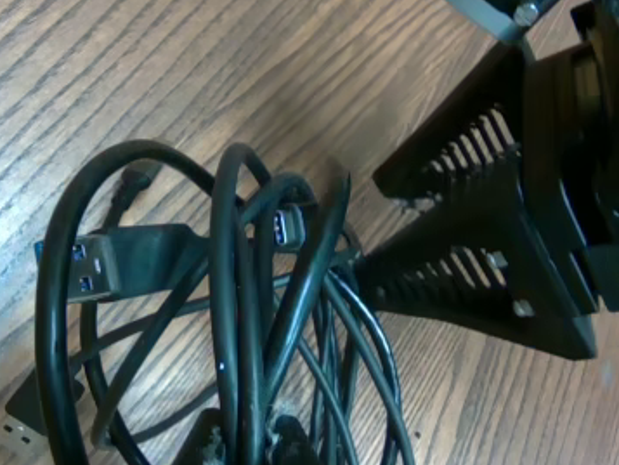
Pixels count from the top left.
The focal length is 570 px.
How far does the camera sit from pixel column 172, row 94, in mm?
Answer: The depth is 231 millimeters.
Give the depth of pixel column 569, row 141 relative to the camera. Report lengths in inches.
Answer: About 6.0 inches.
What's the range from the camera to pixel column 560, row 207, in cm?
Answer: 14.5 centimeters, roughly.
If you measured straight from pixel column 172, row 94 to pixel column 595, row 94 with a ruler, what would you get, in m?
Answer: About 0.154 meters, straight-line.
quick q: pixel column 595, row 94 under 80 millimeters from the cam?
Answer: no
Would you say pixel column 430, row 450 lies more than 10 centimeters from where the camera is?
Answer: yes
